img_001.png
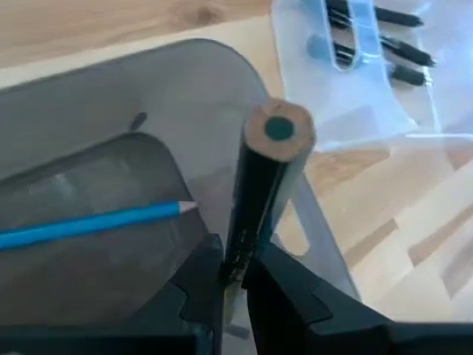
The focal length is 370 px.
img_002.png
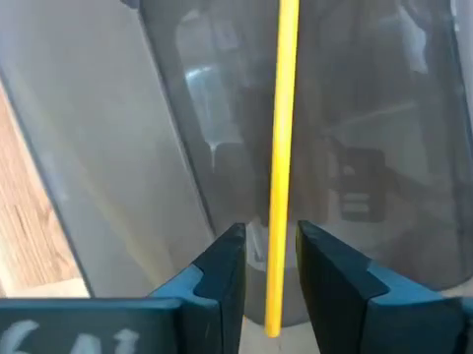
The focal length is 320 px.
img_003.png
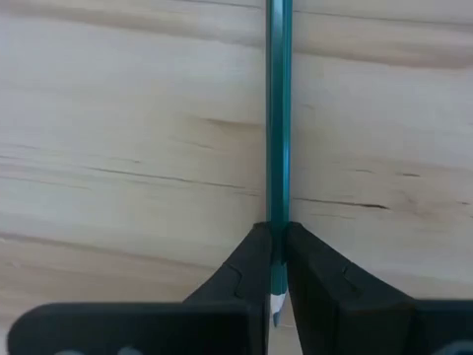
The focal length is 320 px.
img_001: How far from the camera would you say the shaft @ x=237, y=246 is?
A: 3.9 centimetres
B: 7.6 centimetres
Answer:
B
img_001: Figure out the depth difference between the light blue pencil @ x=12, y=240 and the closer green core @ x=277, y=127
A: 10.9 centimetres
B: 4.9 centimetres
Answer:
A
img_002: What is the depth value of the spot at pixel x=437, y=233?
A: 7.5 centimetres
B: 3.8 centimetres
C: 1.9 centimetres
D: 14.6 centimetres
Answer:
D
